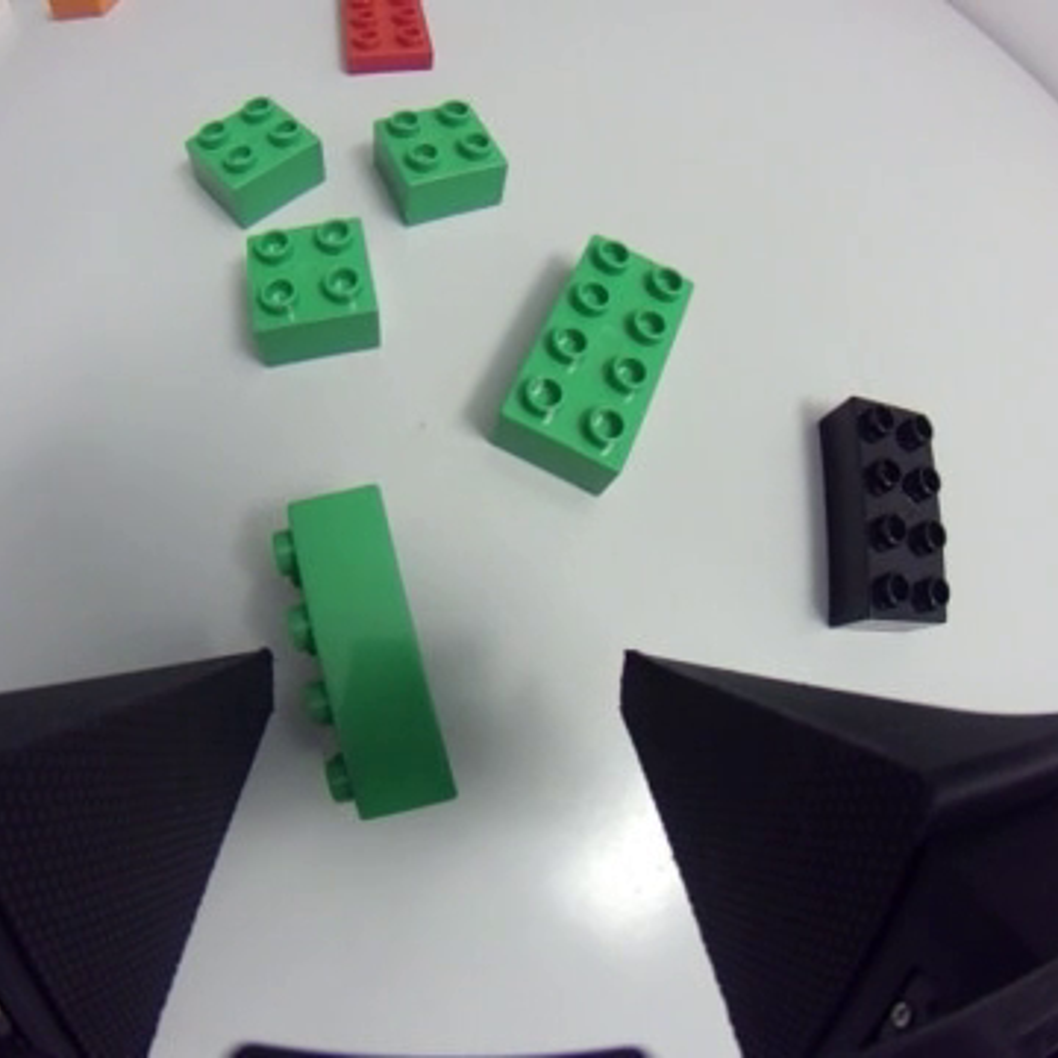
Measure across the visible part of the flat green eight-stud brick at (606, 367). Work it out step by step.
Physical size ≈ 3.1 cm
Edges: (539, 334), (654, 392)
Size in the image = √((654 − 539)² + (392 − 334)²) = 129 px
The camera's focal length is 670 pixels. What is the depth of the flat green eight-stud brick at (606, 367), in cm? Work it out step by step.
Depth = focal length × physical size / size in the image = 670 × 3.1 / 129 = 16.1 cm
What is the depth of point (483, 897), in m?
0.137
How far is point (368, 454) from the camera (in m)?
0.167
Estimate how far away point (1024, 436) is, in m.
0.189
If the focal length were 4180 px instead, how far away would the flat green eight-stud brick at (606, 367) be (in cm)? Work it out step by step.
Depth = focal length × physical size / size in the image = 4180 × 3.1 / 129 = 100.4 cm
